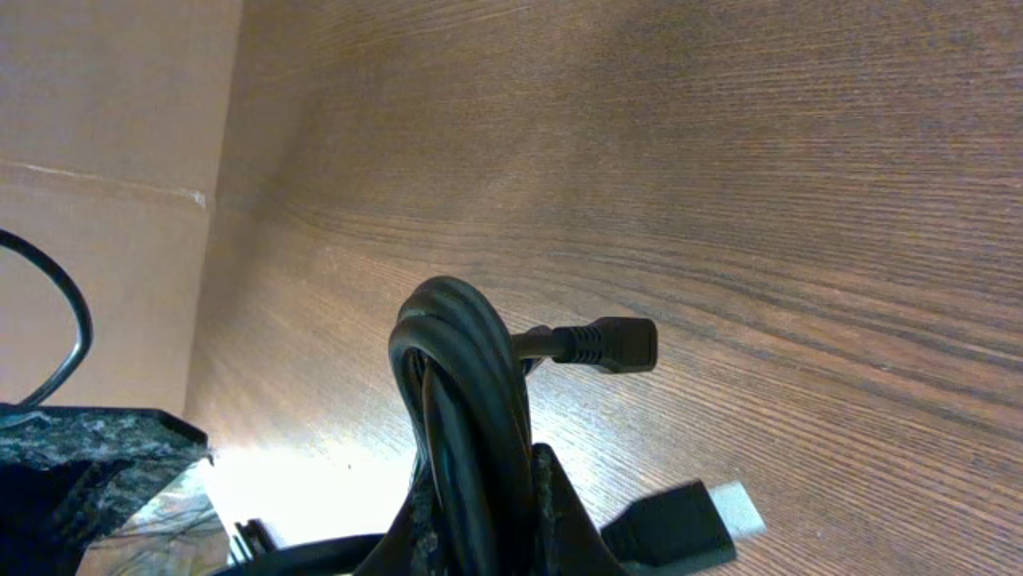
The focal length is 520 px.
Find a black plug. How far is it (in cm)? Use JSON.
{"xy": [613, 344], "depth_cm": 15.6}
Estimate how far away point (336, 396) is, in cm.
45.1
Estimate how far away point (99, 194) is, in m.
0.702
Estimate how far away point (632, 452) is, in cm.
23.5
